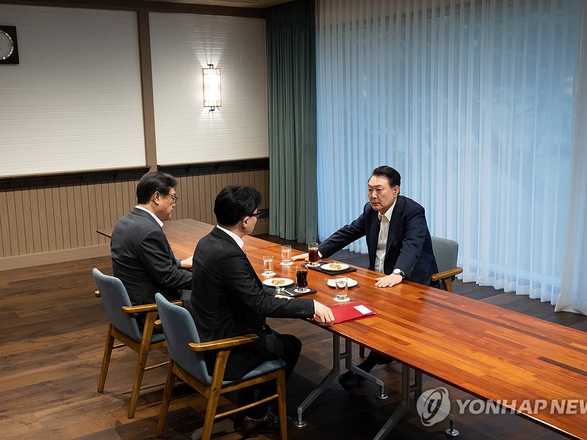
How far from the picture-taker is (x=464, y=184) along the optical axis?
6.14 meters

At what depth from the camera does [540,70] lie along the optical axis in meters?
5.33

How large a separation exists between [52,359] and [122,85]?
4.04 m

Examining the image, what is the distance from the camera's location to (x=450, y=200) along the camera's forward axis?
630 cm

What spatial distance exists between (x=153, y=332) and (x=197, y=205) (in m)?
4.77

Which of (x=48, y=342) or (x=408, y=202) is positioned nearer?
(x=408, y=202)

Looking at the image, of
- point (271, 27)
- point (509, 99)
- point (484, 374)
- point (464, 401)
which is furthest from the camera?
point (271, 27)

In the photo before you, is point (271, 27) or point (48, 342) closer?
point (48, 342)

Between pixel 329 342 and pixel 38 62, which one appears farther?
pixel 38 62

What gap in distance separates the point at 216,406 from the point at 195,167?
5543mm

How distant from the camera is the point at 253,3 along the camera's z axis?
807 centimetres

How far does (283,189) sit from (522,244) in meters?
3.55

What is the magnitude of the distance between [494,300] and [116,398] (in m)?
3.29

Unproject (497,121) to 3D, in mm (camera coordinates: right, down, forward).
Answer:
(1807, -874, 5751)

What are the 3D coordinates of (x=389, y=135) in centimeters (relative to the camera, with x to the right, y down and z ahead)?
(101, -89, 687)

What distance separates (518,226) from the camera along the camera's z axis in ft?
18.5

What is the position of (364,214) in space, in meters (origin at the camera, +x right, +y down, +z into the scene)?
(0.46, -0.04, 4.21)

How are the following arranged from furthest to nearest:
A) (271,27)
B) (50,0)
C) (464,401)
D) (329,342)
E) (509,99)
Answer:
1. (271,27)
2. (50,0)
3. (509,99)
4. (329,342)
5. (464,401)

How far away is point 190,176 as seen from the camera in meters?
8.25

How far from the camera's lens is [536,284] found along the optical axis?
563 centimetres

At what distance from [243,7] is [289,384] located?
575 cm

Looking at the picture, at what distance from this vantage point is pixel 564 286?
5.23m

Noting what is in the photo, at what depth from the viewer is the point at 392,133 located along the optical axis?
6831 mm
